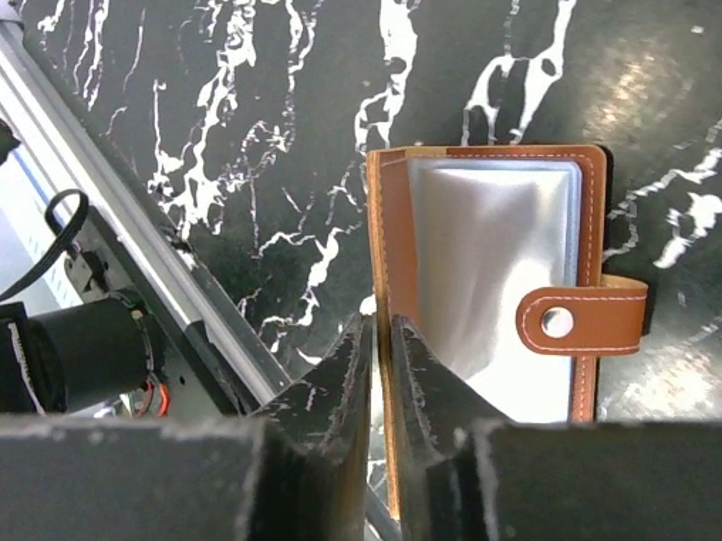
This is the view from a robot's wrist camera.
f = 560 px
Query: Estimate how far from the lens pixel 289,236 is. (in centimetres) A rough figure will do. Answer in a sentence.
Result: The distance from the camera to pixel 289,236 is 28 cm.
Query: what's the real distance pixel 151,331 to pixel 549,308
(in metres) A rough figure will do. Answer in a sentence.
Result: A string stretched from pixel 151,331 to pixel 549,308 would measure 0.27 m.
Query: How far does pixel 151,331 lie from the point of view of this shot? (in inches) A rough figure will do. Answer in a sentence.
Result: The camera is separated from pixel 151,331 by 14 in.
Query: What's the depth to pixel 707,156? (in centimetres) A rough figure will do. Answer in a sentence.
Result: In this image, the depth of pixel 707,156 is roughly 15 cm.
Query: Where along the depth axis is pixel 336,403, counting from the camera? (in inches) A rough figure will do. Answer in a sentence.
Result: Pixel 336,403 lies at roughly 4 in from the camera.
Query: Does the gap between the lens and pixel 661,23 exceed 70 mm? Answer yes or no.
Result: yes
